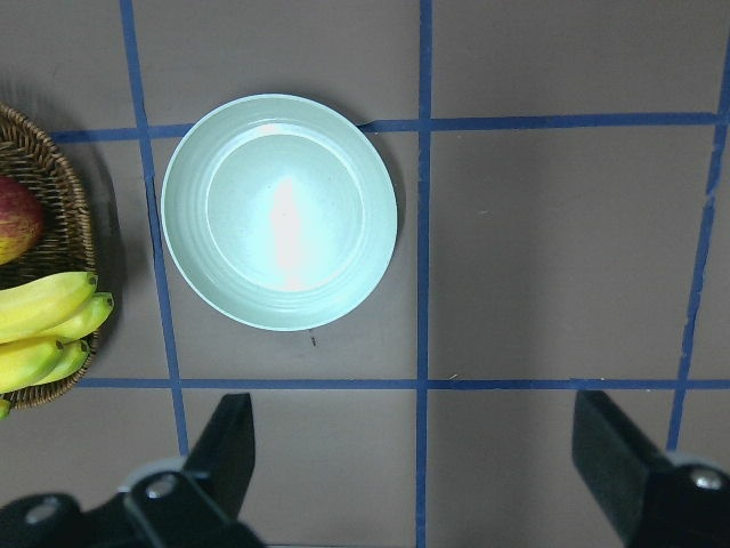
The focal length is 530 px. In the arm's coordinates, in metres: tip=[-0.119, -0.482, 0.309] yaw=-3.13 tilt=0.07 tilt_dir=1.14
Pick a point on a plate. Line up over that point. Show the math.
Plate: pixel (280, 217)
Going straight down, the gripper lands at: (405, 221)
Offset right in the picture ≈ -0.109 m
Offset up in the picture ≈ 0.005 m
Picture right, in the arm's axes = (cos(yaw), sin(yaw)) = (cos(-3.13), sin(-3.13)) = (-1.000, -0.012)
Picture up, in the arm's axes = (-sin(yaw), cos(yaw)) = (0.012, -1.000)
Move = offset right * picture right + offset up * picture up = -0.109 * (-1.000, -0.012) + 0.005 * (0.012, -1.000) = (0.109, -0.004) m
New position = tip + move = (-0.119, -0.482) + (0.109, -0.004) = (-0.010, -0.486) m
Length of the move = sqrt(0.109^2 + (-0.004)^2) = 0.109 m
Lined up before the move (within 0.02 m)? 0.109 >= 0.02, so no
